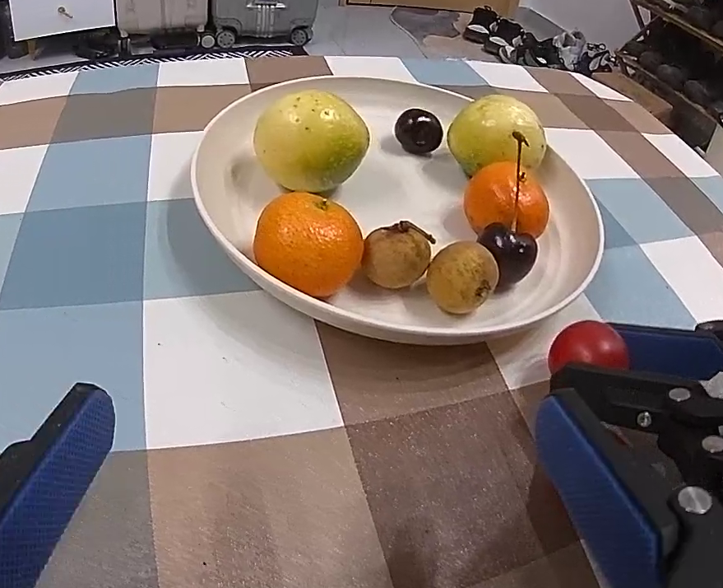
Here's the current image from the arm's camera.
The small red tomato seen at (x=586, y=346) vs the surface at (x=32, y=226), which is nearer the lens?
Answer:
small red tomato seen at (x=586, y=346)
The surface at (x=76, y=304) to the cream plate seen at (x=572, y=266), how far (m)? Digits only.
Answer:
0.216
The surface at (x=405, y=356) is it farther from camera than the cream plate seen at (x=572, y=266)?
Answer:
Nope.
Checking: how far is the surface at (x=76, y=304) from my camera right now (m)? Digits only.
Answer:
0.179
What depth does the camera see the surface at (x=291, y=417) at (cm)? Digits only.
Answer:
16.6
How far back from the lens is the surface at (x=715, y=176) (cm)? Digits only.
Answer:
35.7
